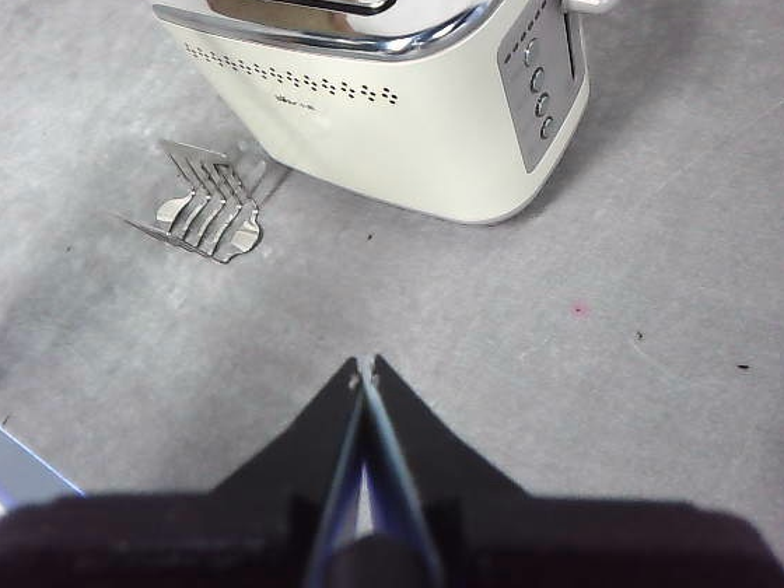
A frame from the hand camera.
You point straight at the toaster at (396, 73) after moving 1.5cm right and 4.2cm up.
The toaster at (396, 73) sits 30.8cm from the camera.
